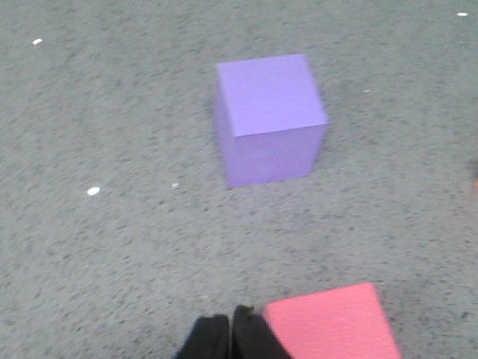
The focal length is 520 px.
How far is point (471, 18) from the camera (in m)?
0.468
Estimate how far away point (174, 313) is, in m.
0.327
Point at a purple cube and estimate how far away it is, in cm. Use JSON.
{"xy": [269, 111], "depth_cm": 32.9}
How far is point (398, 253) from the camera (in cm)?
35.4
